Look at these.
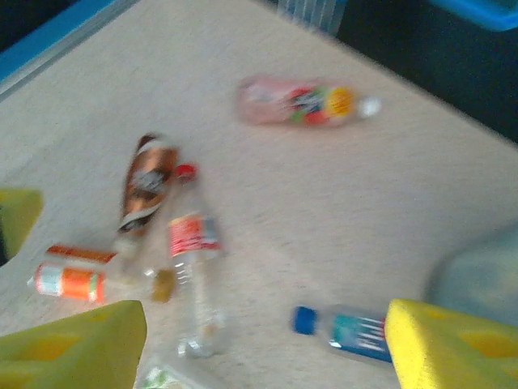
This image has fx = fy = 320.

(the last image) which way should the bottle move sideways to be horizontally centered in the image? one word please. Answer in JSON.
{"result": "left"}

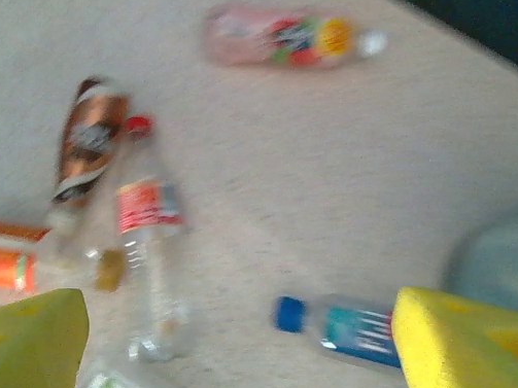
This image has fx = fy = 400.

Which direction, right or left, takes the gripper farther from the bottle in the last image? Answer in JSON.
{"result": "left"}

